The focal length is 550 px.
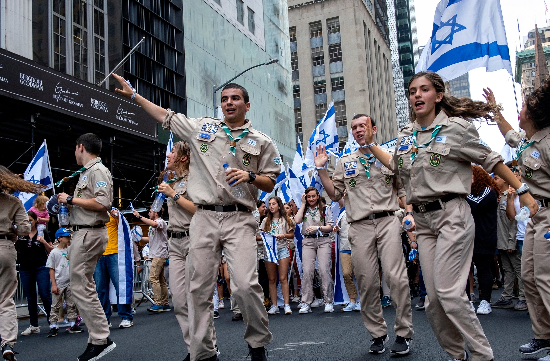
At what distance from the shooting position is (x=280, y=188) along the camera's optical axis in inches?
507

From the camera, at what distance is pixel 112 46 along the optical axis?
24.9 m

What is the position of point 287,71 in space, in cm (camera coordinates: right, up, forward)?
(102, 864, 4366)

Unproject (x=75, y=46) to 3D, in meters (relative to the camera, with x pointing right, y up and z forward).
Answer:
(-8.11, 5.45, 22.28)

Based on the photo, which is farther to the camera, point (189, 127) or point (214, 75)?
point (214, 75)

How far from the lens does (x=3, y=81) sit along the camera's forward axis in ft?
53.9

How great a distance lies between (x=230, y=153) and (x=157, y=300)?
7160 millimetres

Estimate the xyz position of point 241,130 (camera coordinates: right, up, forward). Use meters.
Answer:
(-0.27, 0.40, 4.43)

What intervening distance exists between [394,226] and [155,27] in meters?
26.4

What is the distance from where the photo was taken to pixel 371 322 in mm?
4955

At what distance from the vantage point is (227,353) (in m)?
5.31

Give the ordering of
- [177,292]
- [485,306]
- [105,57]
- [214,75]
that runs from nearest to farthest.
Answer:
[177,292] → [485,306] → [105,57] → [214,75]

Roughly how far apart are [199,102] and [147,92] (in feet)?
14.7

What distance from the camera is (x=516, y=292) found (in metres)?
9.10

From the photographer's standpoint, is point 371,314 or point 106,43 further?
point 106,43

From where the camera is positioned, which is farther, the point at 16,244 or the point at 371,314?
the point at 16,244

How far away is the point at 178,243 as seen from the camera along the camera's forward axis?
523 centimetres

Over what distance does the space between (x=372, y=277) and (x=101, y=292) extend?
4911 millimetres

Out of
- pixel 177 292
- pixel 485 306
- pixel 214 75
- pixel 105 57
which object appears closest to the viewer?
pixel 177 292

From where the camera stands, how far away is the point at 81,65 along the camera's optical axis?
888 inches

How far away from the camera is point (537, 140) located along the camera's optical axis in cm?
444

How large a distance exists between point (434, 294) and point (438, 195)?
0.67 m

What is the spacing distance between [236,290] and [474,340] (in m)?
1.66
